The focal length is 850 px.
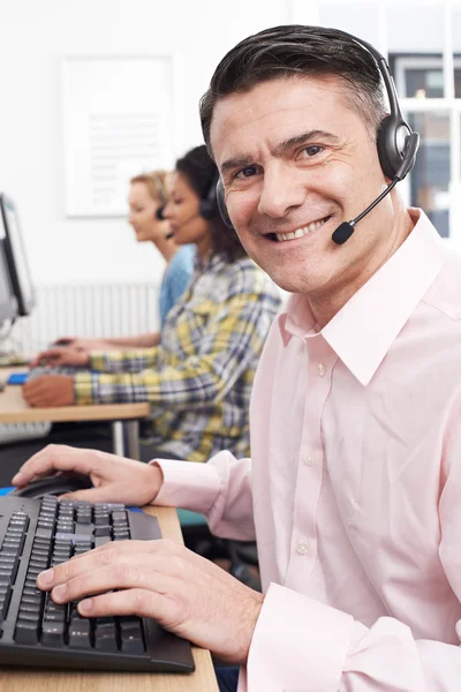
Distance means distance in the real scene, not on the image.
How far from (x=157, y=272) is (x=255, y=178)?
4755mm

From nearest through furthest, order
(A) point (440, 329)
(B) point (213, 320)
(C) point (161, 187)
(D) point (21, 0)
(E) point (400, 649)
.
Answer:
(E) point (400, 649) < (A) point (440, 329) < (B) point (213, 320) < (C) point (161, 187) < (D) point (21, 0)

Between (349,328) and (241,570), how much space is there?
65.6 inches

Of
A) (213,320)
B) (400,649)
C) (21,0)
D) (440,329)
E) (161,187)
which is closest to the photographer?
(400,649)

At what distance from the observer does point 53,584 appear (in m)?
0.72

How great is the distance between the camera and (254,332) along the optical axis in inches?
83.8

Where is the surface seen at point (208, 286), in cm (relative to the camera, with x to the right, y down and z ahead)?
(-6, -16, 232)

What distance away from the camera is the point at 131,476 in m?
1.15

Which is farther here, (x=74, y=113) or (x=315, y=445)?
(x=74, y=113)

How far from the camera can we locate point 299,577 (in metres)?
0.97

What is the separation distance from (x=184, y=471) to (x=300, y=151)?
1.59 ft

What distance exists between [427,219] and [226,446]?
4.43 feet

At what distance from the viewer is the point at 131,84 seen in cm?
557

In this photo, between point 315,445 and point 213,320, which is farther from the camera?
point 213,320

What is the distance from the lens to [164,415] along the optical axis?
7.64 feet

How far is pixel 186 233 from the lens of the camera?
2.54 m

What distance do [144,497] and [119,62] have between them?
16.0 ft

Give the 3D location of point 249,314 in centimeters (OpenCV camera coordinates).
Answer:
(5, -8, 214)

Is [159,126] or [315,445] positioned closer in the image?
[315,445]

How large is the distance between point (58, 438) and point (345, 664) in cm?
190

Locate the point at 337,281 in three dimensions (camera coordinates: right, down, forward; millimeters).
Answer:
(123, -74, 984)

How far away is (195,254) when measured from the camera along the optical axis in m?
2.76

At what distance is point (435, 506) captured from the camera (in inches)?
32.7
